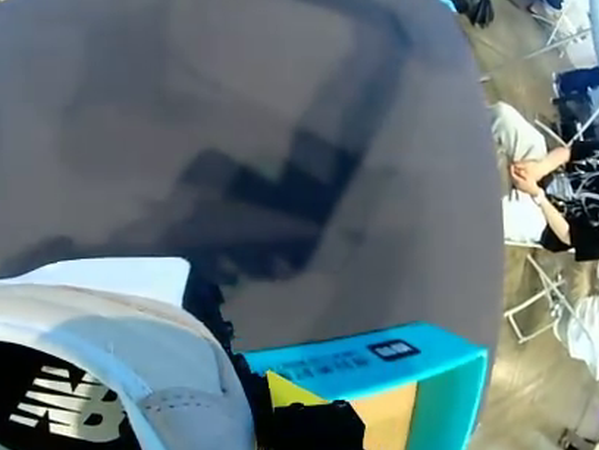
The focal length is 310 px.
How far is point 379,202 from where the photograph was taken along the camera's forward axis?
43.0 centimetres

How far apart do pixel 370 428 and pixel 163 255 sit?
0.415 meters

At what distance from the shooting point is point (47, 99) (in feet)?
0.967

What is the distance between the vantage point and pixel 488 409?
1.387 metres

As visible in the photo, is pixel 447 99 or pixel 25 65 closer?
pixel 25 65

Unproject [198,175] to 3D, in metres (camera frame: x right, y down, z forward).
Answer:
(-0.119, -0.061, 0.357)

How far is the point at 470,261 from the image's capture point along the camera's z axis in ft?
1.599

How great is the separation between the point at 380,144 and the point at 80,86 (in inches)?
16.88

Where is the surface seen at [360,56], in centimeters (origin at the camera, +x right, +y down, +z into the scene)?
(10.6, -26.4, 43.3)

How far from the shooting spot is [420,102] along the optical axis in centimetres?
46.4

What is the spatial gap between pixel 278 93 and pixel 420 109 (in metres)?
0.240

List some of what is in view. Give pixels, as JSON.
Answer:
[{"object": "shoe", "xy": [27, 363]}]

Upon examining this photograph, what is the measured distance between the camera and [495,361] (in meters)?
0.525

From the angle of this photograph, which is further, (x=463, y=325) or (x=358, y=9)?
(x=463, y=325)

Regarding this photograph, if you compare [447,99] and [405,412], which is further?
[447,99]

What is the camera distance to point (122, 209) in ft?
1.077

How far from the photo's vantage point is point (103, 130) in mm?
322

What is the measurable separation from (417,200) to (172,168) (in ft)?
1.146
